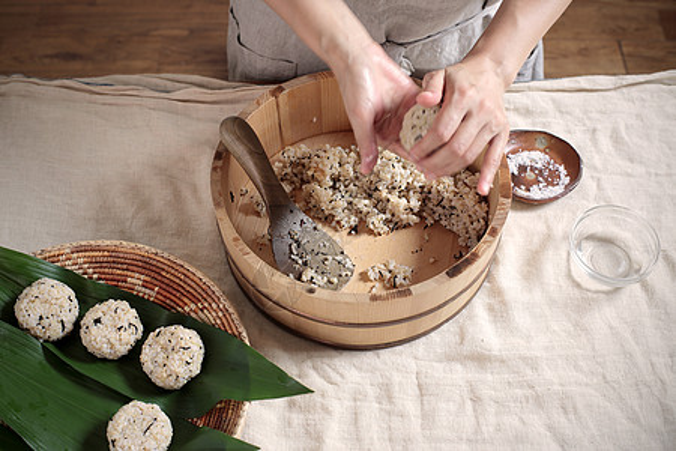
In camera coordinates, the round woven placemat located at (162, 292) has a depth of 40.9 inches.
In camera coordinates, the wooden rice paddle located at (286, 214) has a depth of 42.4 inches.
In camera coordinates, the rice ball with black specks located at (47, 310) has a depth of 38.6 inches.
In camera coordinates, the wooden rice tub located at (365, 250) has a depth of 43.3 inches.
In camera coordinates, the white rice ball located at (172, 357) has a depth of 37.6 inches.
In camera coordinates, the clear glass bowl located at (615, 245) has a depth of 44.8 inches.
